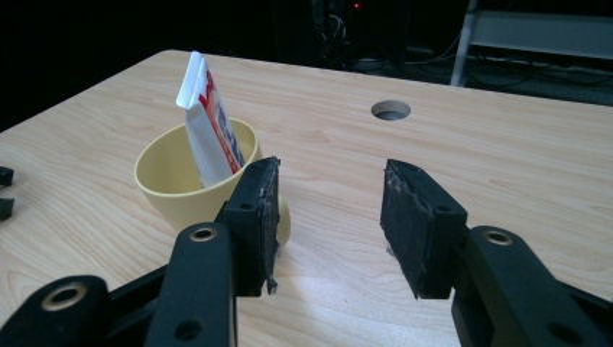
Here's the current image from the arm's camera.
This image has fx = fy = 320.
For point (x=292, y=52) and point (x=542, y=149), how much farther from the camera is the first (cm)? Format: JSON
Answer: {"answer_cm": 117.6}
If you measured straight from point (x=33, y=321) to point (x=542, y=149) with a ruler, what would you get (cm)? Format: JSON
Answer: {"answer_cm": 39.2}
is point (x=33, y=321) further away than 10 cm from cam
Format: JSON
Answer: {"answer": false}
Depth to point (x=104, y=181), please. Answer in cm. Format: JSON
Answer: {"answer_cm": 37.1}
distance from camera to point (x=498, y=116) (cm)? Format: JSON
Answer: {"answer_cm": 36.7}
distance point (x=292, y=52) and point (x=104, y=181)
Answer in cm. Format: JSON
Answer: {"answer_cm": 127.6}
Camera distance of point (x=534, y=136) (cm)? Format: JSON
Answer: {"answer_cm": 33.2}
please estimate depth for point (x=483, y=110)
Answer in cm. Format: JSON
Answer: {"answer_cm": 37.8}
